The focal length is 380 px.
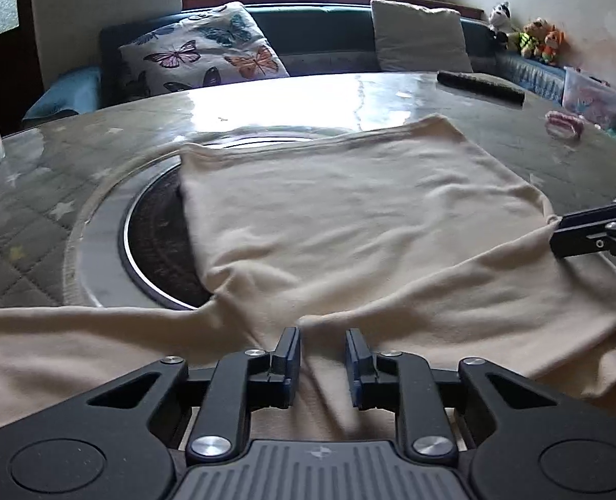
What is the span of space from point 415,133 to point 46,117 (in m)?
1.13

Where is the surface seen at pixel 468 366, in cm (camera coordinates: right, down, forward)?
(4.4, 3.2, 9.4)

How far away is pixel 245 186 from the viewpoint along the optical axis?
0.986ft

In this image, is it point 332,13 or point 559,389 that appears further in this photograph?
point 332,13

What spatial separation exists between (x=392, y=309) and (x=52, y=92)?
1467 millimetres

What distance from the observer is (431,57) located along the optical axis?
183.4cm

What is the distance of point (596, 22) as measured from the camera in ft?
4.54

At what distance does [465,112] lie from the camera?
48.0cm

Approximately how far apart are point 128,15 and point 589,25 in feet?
8.31

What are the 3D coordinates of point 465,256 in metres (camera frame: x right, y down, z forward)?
(0.104, 0.005, 0.234)

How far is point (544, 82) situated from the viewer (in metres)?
1.75

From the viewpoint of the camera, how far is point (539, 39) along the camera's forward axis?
70.20 inches

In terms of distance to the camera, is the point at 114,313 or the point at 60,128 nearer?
the point at 114,313

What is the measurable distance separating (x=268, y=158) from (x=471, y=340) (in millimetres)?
241

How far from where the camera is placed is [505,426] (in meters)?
0.06

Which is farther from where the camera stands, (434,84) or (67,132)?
(434,84)

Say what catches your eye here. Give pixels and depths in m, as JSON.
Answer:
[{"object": "round table", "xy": [14, 243], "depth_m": 0.237}, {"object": "cream long-sleeved shirt", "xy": [346, 212], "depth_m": 0.275}, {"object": "round dark inset", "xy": [151, 237], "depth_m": 0.254}, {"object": "black remote", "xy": [479, 85], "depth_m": 0.584}]

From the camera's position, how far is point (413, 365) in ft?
0.34
